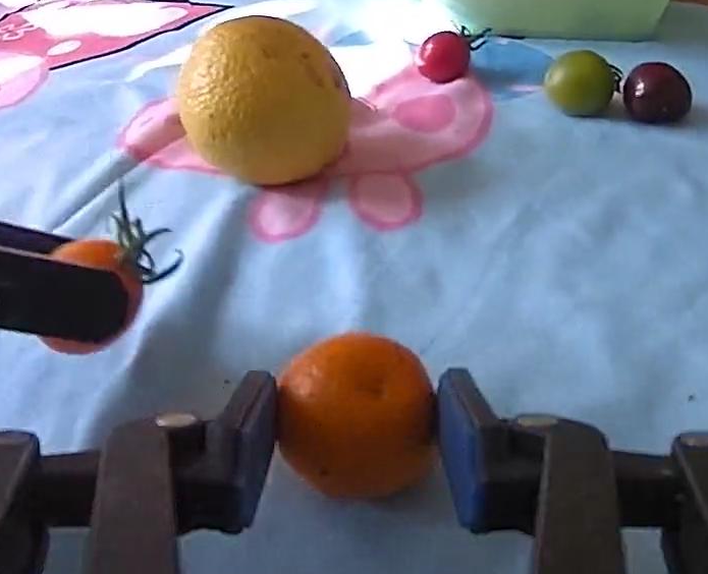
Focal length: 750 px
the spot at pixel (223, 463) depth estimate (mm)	101
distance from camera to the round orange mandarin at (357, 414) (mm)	140
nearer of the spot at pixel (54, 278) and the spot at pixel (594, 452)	spot at pixel (594, 452)
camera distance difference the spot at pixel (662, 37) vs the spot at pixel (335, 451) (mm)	267
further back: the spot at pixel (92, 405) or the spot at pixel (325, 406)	spot at pixel (92, 405)
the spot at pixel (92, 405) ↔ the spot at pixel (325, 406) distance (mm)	91
